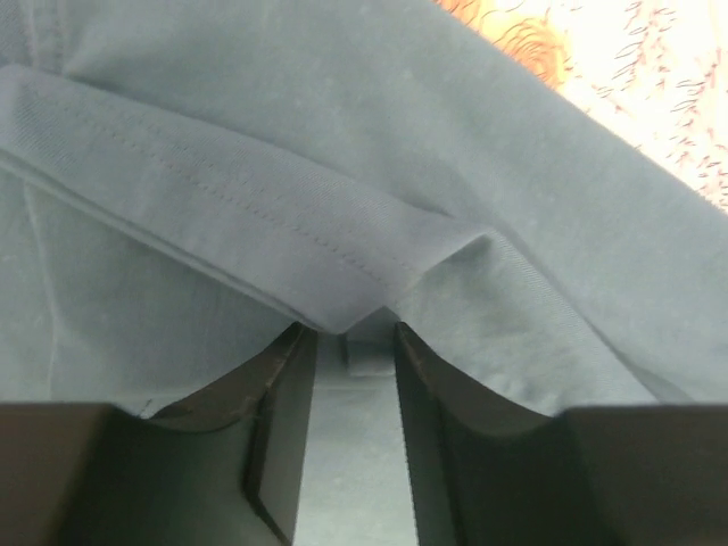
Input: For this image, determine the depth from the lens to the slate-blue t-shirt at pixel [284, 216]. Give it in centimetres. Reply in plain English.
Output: The slate-blue t-shirt at pixel [284, 216] sits 13.3 centimetres from the camera.
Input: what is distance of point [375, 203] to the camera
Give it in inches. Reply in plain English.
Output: From the viewpoint of this photo, point [375, 203] is 5.5 inches away.
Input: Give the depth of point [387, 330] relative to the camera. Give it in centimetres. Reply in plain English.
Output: The estimated depth of point [387, 330] from the camera is 15.3 centimetres.
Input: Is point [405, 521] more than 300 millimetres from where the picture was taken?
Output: no
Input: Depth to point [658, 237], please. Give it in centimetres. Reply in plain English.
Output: Point [658, 237] lies at roughly 16.3 centimetres from the camera.
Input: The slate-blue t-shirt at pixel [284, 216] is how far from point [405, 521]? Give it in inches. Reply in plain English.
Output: Taking depth into account, point [405, 521] and the slate-blue t-shirt at pixel [284, 216] are 5.1 inches apart.
